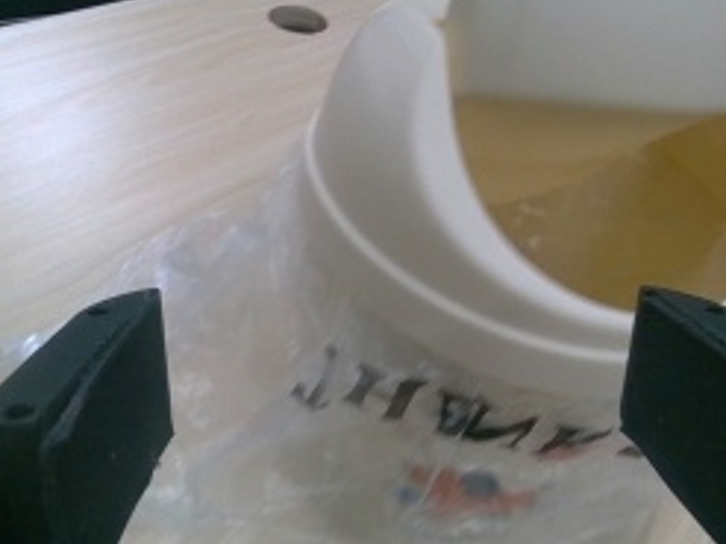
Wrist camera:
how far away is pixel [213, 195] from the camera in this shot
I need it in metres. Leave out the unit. 0.359
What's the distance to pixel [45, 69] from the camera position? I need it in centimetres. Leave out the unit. 41.1
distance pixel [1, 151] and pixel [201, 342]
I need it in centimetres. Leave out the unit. 19.0
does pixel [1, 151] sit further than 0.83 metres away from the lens no
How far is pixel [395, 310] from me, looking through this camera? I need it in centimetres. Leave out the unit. 15.3
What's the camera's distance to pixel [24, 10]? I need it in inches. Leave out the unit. 36.0
